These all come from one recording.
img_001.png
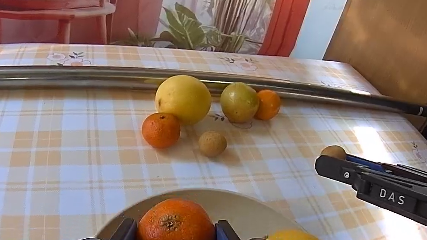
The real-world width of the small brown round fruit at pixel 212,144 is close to 3 cm.
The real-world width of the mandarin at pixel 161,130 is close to 4 cm.
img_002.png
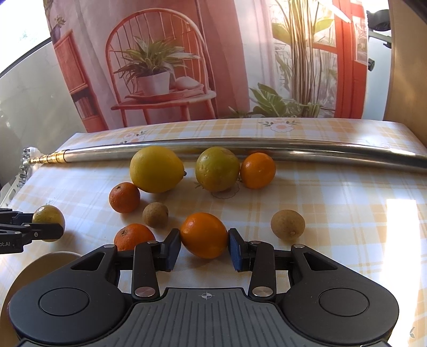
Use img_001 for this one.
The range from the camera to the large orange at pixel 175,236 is 12 cm.
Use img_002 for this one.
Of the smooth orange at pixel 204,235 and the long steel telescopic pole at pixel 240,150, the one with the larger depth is the long steel telescopic pole.
